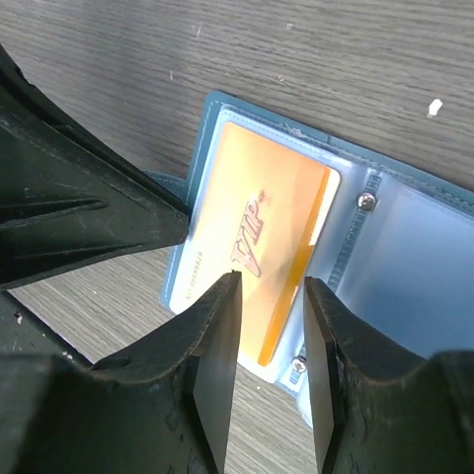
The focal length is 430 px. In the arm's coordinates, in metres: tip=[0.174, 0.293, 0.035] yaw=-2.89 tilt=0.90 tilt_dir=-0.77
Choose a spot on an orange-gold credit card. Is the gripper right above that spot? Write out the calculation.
Orange-gold credit card: at (270, 192)
Spot straight below the gripper: (288, 279)
Error right in the picture ≈ -0.008 m
Error up in the picture ≈ 0.032 m
Picture right, in the arm's axes = (cos(yaw), sin(yaw)) = (cos(-2.89), sin(-2.89)) = (-0.969, -0.249)
Picture up, in the arm's axes = (-sin(yaw), cos(yaw)) = (0.249, -0.969)
Move = error right × picture right + error up × picture up = -0.008 × (-0.969, -0.249) + 0.032 × (0.249, -0.969) = (0.016, -0.029) m
Target = tip + move = (0.174, 0.293) + (0.016, -0.029) = (0.190, 0.264) m
Length of the move = √(0.016² + (-0.029)²) = 0.033 m
Lined up (within 0.02 m)? 0.033 ≥ 0.02, so no
